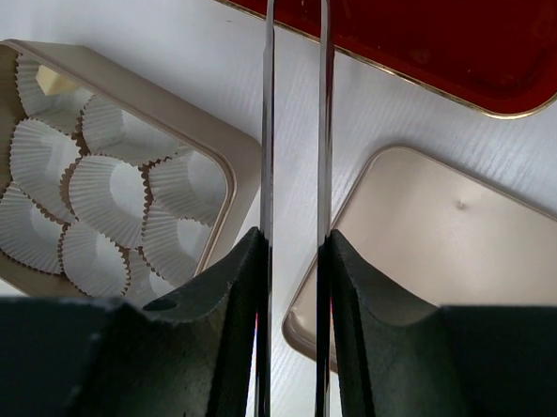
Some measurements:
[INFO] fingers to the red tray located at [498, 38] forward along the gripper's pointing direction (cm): 11.5
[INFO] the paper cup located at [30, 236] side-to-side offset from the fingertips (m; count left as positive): 0.237
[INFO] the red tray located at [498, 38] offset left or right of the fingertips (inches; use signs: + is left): -4.4
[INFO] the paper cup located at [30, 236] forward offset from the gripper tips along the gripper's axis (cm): 9.2
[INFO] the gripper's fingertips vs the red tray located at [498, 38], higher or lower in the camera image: lower
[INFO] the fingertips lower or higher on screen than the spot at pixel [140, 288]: higher
